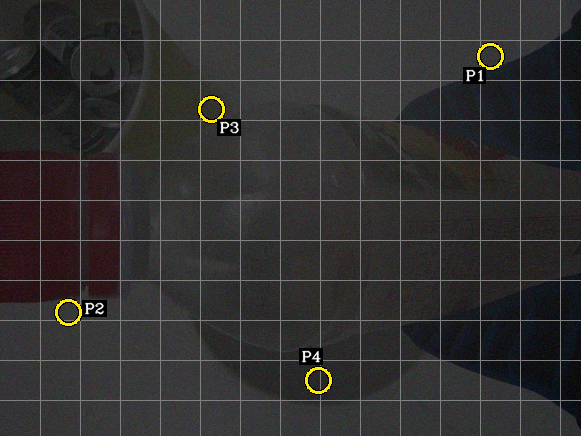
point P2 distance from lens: 54.2 centimeters.
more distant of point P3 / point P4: Point P3.
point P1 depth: 44.0 centimeters.
